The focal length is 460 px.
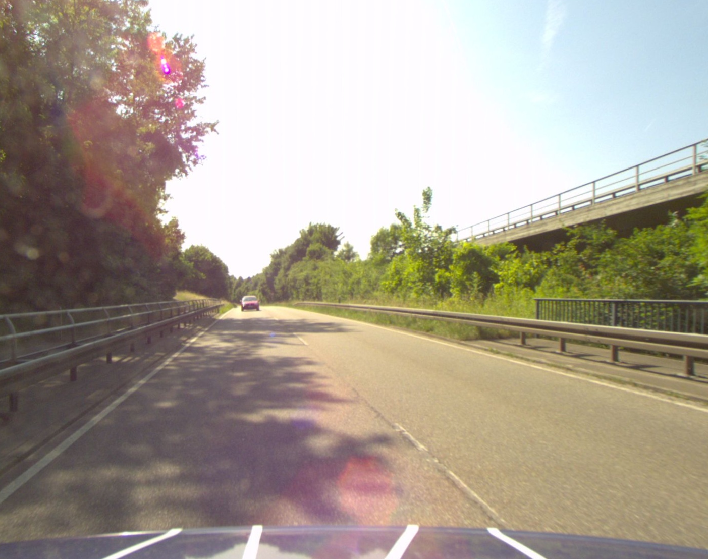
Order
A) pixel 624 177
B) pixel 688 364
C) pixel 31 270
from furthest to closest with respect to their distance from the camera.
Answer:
pixel 624 177, pixel 31 270, pixel 688 364

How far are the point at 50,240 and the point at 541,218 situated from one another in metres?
23.6

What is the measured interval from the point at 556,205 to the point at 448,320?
52.3 feet

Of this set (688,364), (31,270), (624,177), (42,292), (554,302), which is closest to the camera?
(688,364)

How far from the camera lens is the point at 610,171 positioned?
72.5 ft

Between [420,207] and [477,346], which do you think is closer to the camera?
[477,346]

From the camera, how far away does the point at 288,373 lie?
8960 mm

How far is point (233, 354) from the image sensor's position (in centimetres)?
1183

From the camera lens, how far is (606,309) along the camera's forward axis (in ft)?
37.7

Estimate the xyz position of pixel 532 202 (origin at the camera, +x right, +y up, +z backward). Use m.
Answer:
(9.18, 4.10, -27.72)

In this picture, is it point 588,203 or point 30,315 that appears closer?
point 30,315

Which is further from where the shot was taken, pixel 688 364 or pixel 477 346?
pixel 477 346

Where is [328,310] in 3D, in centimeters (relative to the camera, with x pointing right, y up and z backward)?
(-202, -213, -3134)

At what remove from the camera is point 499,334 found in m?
12.9

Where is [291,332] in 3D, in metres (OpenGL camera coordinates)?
(-2.52, -2.03, -17.29)

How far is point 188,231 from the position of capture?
48784 mm

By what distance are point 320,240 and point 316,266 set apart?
14.7m

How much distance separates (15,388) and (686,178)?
20933mm

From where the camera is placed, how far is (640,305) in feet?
31.7

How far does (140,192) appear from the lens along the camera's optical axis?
885 inches

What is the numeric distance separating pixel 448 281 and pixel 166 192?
2459 centimetres

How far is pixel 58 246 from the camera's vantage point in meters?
15.0

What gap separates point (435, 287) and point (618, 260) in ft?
48.8
